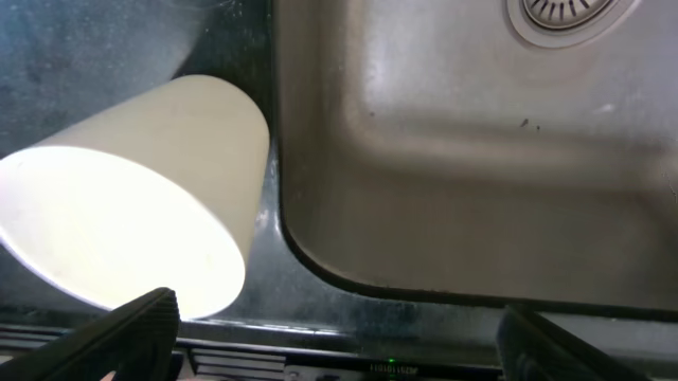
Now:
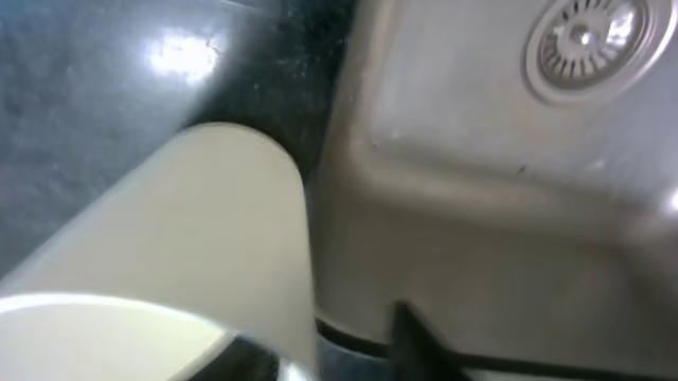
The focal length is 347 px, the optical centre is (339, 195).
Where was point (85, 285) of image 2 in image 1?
[47, 141]
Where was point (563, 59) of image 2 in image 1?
[550, 2]
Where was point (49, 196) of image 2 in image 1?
hidden
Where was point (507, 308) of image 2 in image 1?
[513, 256]
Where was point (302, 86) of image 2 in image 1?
[243, 25]
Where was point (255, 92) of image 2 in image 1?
[208, 36]
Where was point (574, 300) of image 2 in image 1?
[590, 247]
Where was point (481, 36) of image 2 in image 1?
out of view
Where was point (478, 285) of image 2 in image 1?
[482, 236]
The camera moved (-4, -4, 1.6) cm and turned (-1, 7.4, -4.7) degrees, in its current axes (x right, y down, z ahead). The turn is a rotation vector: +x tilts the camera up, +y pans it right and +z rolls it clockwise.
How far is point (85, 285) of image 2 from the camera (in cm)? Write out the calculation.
Match in image 1: (47, 141)
Lens distortion: small
Without the rotation = (47, 141) rotated by (1, -7.4, 4.7) degrees = (-34, 98)
Shift in y = 98 - 285 = -187 px
Pixels from centre = 98 - 195 = -97 px
Depth = (focal length * move down - pixels from centre * move ahead) / shift = (347 * (-4) - (-97) * 1.6) / (-187) = (-1388 - (-155.2)) / (-187) = -1232.8 / (-187) = 6.6 cm
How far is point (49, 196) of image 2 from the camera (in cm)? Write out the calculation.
Match in image 1: hidden, so can't triangulate
Depth: about 15.6 cm
